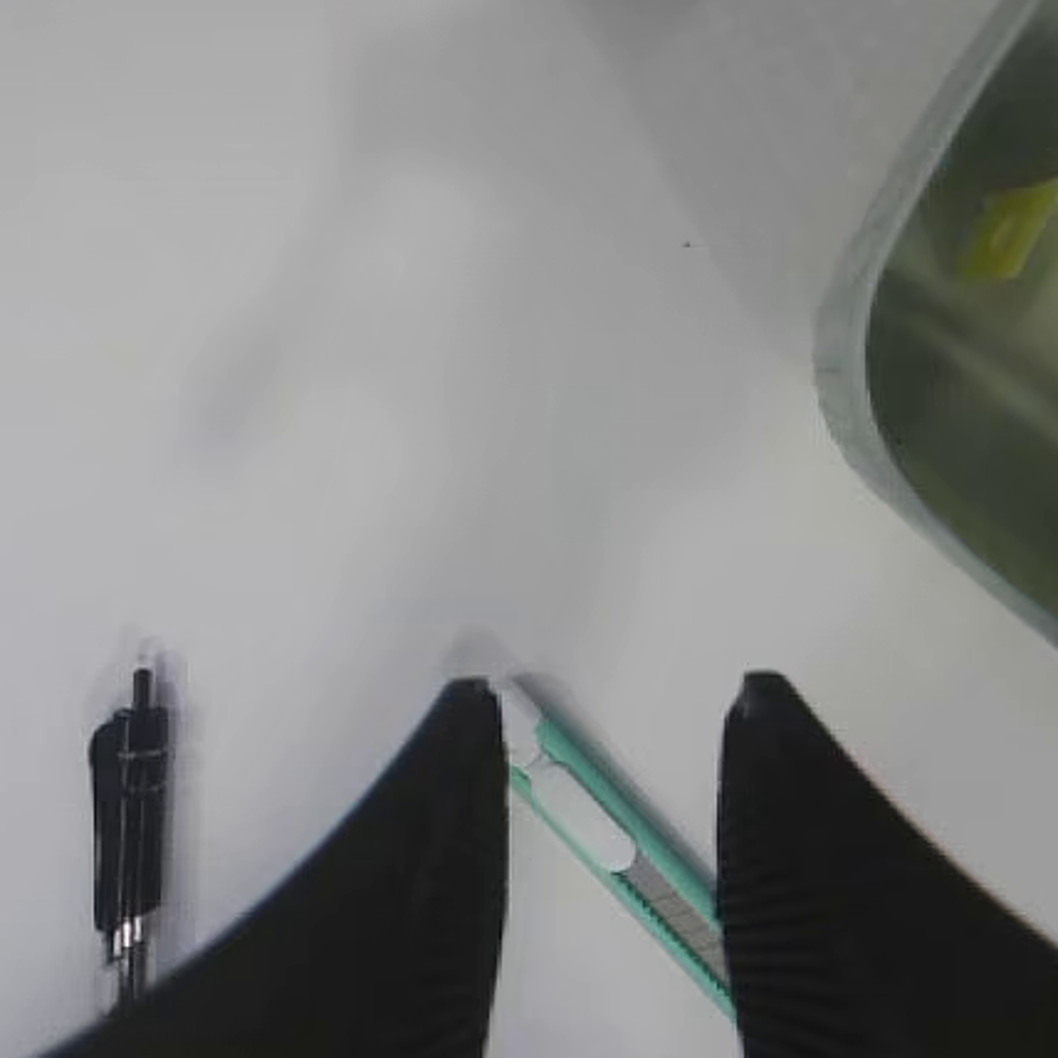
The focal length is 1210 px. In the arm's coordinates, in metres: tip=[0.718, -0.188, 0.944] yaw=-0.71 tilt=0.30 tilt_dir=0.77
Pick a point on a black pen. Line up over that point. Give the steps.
Black pen: pixel (129, 750)
Spot straight below the gripper: (571, 487)
Error right in the picture ≈ -0.095 m
Error up in the picture ≈ -0.054 m
Picture right, in the arm's axes = (cos(yaw), sin(yaw)) = (cos(-0.71), sin(-0.71)) = (0.758, -0.652)
Picture up, in the arm's axes = (-sin(yaw), cos(yaw)) = (0.652, 0.758)
Move = error right × picture right + error up × picture up = -0.095 × (0.758, -0.652) + (-0.054) × (0.652, 0.758) = (-0.107, 0.021) m
Goal = tip + move = (0.718, -0.188) + (-0.107, 0.021) = (0.611, -0.167) m
Length of the move = √((-0.107)² + 0.021²) = 0.109 m
Lined up already (within 0.02 m)? 0.109 ≥ 0.02, so no
